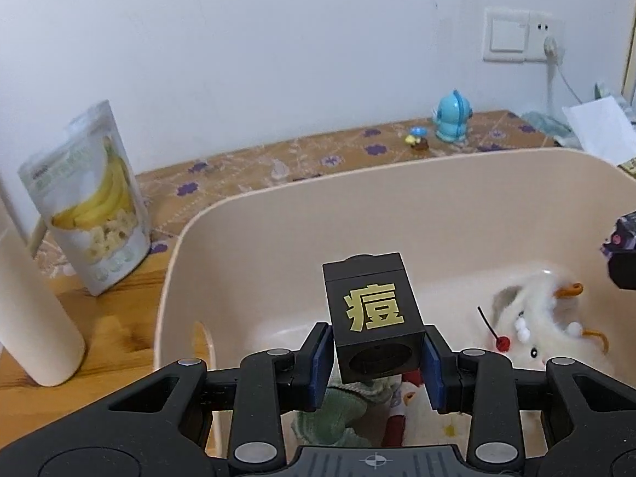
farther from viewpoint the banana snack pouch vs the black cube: banana snack pouch
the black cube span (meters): 0.046
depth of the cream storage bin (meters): 0.296
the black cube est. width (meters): 0.030
